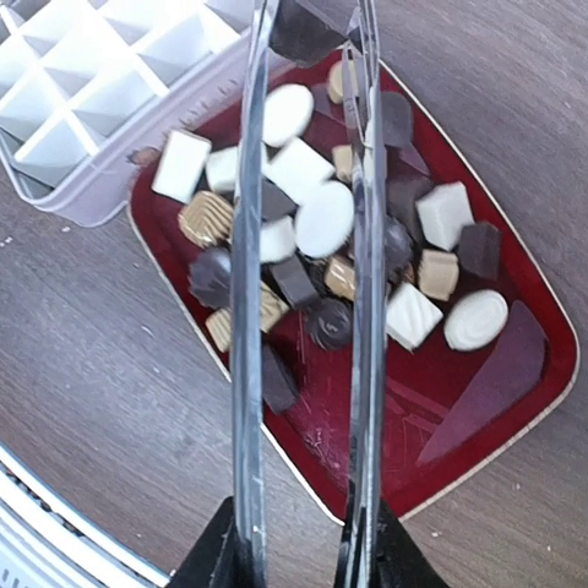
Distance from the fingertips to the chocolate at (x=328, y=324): 5 inches.
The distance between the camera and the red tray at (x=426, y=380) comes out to 9 inches.
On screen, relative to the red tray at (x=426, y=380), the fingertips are lower.
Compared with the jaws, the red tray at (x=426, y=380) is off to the right.
